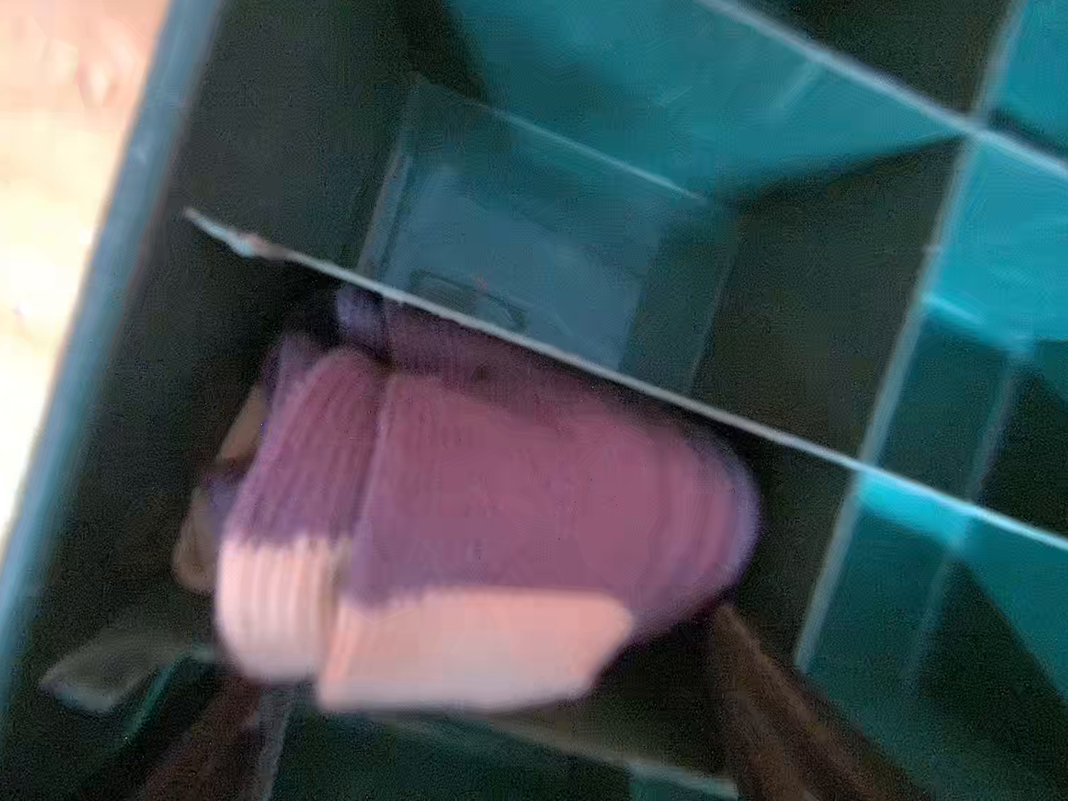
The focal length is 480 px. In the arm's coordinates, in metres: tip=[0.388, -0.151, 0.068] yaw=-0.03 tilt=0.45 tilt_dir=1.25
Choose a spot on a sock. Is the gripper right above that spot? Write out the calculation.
Sock: at (271, 610)
Going straight down, the gripper lands at: (468, 527)
Offset right in the picture ≈ -0.033 m
Offset up in the picture ≈ 0.023 m (measured in the arm's xy plane; from this camera angle, the point appears below the landing spot)
Picture right, in the arm's axes = (cos(yaw), sin(yaw)) = (cos(-0.03), sin(-0.03)) = (1.000, -0.030)
Picture up, in the arm's axes = (-sin(yaw), cos(yaw)) = (0.030, 1.000)
Move = offset right · picture right + offset up · picture up = -0.033 · (1.000, -0.030) + 0.023 · (0.030, 1.000) = (-0.032, 0.024) m
New position = tip + move = (0.388, -0.151) + (-0.032, 0.024) = (0.356, -0.127) m
Length of the move = √((-0.032)² + 0.024²) = 0.040 m
Lined up (within 0.02 m)? 0.040 ≥ 0.02, so no
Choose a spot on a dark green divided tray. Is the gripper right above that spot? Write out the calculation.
Dark green divided tray: at (907, 328)
Going straight down, the gripper lands at: (468, 527)
Offset right in the picture ≈ 0.075 m
Offset up in the picture ≈ 0.056 m
Picture right, in the arm's axes = (cos(yaw), sin(yaw)) = (cos(-0.03), sin(-0.03)) = (1.000, -0.030)
Picture up, in the arm's axes = (-sin(yaw), cos(yaw)) = (0.030, 1.000)
Move = offset right · picture right + offset up · picture up = 0.075 · (1.000, -0.030) + 0.056 · (0.030, 1.000) = (0.077, 0.054) m
New position = tip + move = (0.388, -0.151) + (0.077, 0.054) = (0.465, -0.097) m
Length of the move = √(0.077² + 0.054²) = 0.094 m
Lined up (within 0.02 m)? 0.094 ≥ 0.02, so no
